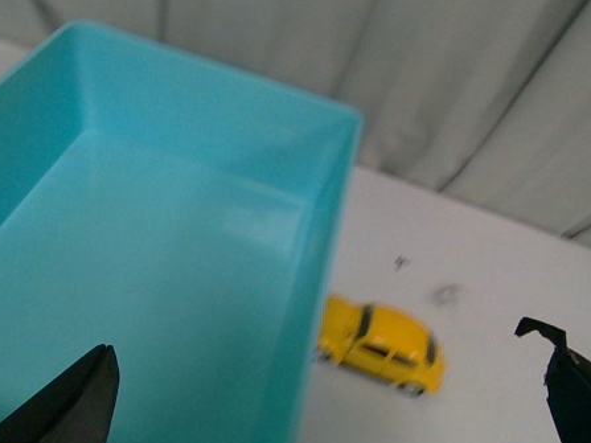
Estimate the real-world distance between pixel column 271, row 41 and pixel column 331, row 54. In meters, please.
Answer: 0.051
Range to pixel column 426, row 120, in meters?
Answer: 0.470
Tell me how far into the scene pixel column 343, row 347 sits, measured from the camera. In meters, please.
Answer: 0.360
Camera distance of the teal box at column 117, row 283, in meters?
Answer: 0.367
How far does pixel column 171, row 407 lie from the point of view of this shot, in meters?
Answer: 0.319
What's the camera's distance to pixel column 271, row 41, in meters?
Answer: 0.443
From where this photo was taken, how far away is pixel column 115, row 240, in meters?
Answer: 0.393
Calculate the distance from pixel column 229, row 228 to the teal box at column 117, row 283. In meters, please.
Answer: 0.104
